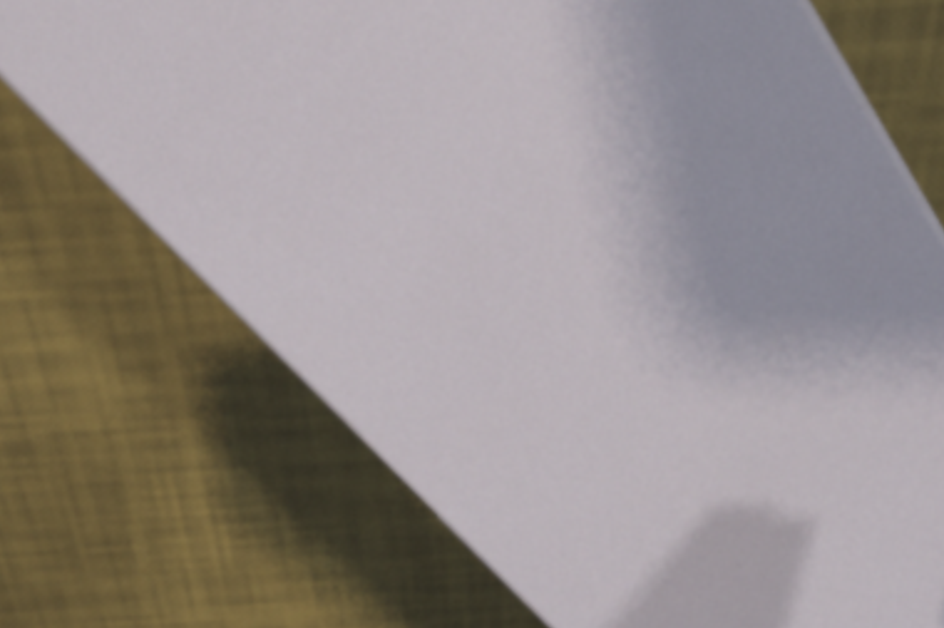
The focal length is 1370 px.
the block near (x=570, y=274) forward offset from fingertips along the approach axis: 0.024 m
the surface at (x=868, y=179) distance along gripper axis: 0.024 m
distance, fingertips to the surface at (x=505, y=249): 0.030 m
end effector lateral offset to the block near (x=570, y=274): 0.013 m right
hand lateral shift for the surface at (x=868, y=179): 0.035 m right
